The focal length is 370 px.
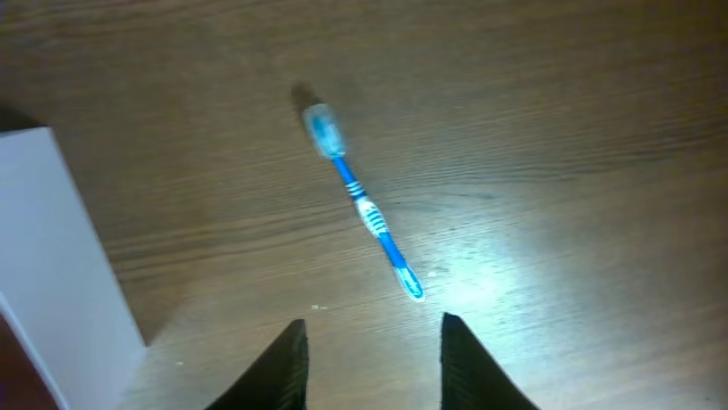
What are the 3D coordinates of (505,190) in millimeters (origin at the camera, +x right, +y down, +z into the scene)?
(123, -11, 313)

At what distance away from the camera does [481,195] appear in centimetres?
31.0

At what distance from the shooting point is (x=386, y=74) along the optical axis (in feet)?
0.87

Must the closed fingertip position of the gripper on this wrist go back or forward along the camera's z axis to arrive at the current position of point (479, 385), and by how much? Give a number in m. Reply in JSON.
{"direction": "back", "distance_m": 0.032}

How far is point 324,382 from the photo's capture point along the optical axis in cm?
35.2

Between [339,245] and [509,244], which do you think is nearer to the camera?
[339,245]

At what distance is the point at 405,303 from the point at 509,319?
11.2 centimetres

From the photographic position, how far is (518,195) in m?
0.32

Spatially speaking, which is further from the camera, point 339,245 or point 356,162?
point 339,245

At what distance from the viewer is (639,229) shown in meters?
0.35

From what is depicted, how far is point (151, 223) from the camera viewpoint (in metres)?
0.27

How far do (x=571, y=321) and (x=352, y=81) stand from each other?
12.86 inches

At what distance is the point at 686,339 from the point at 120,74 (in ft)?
1.99

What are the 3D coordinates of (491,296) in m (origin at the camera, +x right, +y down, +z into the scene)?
(0.124, 0.088, 0.349)

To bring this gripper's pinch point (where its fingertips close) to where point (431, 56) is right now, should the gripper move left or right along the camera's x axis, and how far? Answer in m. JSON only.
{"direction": "right", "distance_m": 0.051}

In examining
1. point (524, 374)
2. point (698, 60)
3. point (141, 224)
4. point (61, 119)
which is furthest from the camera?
point (524, 374)

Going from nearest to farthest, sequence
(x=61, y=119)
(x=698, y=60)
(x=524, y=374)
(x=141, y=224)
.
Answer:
1. (x=61, y=119)
2. (x=141, y=224)
3. (x=698, y=60)
4. (x=524, y=374)

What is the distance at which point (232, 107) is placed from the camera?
256 mm

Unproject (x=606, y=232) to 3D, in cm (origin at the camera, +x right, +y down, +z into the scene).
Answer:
(23.2, 2.8, 34.5)

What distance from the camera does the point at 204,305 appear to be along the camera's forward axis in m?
0.30

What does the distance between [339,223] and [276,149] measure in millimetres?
76

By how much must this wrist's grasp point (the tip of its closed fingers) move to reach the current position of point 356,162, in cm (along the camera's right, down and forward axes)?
(-0.3, -6.6, 18.8)

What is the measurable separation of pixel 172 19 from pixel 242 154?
0.10 meters

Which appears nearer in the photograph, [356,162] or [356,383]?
[356,162]

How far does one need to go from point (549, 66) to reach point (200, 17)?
25.3cm

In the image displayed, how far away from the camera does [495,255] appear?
33.4 cm

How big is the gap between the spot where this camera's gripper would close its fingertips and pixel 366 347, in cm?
27.1
